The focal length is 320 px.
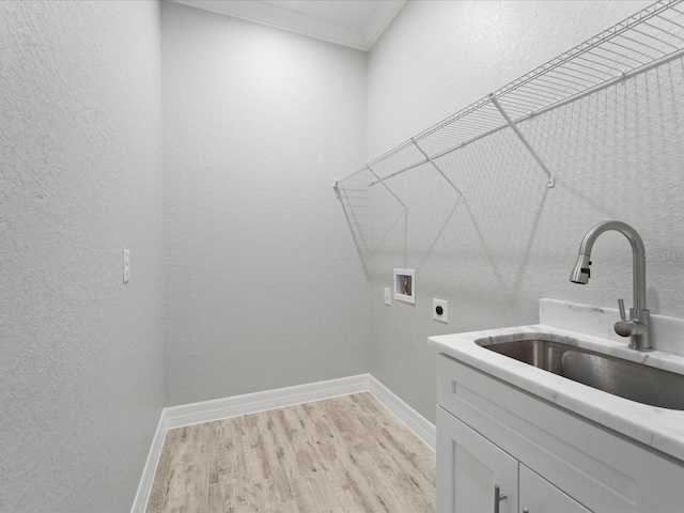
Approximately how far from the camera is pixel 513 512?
0.80m

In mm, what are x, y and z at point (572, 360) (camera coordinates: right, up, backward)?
(744, -337, -1047)

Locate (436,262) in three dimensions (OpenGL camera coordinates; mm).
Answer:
(531, -33, -1818)

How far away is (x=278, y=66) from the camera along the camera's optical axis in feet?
7.63

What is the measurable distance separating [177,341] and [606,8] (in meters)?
2.56

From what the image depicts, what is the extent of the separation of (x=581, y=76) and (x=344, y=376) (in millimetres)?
2257

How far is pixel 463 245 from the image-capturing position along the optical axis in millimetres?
1627

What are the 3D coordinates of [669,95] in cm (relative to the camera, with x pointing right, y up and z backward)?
(90, 44, -89)

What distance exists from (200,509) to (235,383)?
33.7 inches

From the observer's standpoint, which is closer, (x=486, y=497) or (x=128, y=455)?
(x=486, y=497)

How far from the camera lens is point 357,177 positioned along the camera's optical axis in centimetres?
253

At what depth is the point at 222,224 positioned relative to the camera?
2199 millimetres

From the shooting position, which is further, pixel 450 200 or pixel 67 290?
pixel 450 200

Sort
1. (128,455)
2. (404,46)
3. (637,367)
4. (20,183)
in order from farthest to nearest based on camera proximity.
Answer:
1. (404,46)
2. (128,455)
3. (637,367)
4. (20,183)

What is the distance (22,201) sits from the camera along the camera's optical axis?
0.57m

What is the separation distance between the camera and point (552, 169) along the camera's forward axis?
1.20 metres

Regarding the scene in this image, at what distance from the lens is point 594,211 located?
106cm

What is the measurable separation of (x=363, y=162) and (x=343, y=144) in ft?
0.70

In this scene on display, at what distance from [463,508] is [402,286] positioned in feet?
4.27

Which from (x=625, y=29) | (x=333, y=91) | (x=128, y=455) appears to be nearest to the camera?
(x=625, y=29)

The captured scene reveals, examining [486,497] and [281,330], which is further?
[281,330]

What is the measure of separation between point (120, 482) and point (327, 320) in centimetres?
154

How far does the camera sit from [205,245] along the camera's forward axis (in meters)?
2.16
